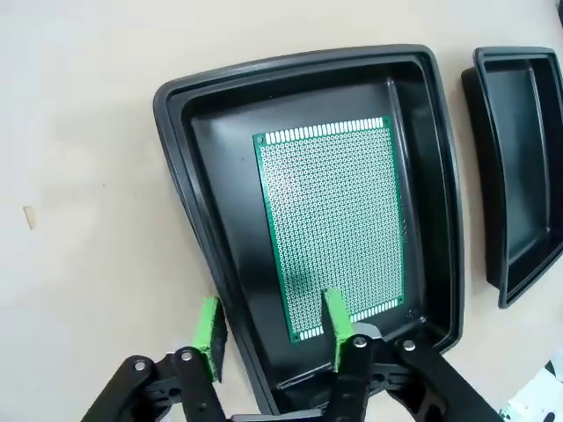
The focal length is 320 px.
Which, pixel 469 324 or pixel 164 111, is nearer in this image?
pixel 164 111

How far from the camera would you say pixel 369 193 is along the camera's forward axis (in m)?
0.173

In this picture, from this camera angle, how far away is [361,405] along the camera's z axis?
0.073m

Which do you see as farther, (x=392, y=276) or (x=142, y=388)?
(x=392, y=276)

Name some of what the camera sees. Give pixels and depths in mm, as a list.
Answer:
- green BCB (334, 224): 171 mm

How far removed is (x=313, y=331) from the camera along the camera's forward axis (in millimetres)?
179

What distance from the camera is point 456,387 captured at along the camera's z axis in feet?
0.241

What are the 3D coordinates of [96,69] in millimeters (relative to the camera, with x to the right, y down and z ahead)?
(-88, -69, 123)

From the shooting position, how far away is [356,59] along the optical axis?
0.425 feet

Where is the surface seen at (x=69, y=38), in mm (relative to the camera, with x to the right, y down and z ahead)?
(-104, -87, 114)

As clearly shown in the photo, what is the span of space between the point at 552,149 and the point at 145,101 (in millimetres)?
327

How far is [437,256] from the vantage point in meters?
0.179

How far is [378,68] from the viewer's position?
14.1cm

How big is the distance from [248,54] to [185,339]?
0.152m

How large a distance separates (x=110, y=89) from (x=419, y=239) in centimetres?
19.3

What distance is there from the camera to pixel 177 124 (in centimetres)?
11.1

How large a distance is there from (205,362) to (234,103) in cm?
10.9

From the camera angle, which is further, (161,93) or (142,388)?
(161,93)
